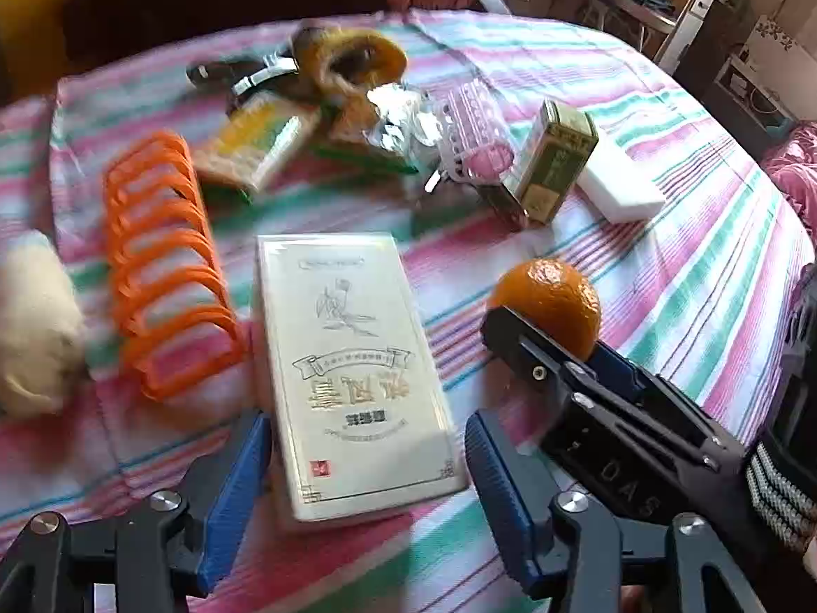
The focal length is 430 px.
(1) To stretch a string straight from the camera to one object, which needs the longer string, the pink roller or the white cloth roll?
A) the white cloth roll
B) the pink roller
Solution: B
(2) If the pink roller started tipping sideways toward the white cloth roll, which side of the pink roller, right or left as the camera sees it, would need a brace?
A) right
B) left
Solution: B
(3) To crop this photo so the white cloth roll stays in but the pink roller is cut off, which side should I trim from, left or right?
A) right
B) left
Solution: A
(4) A list sorted from nearest to farthest from the camera puts the pink roller before the white cloth roll. Is that order correct or wrong?
A) wrong
B) correct
Solution: A
(5) Suppose you tipped the photo onto its side so its top edge faced right. Which of the pink roller or the white cloth roll would sit nearer the right edge?
A) the pink roller
B) the white cloth roll
Solution: A
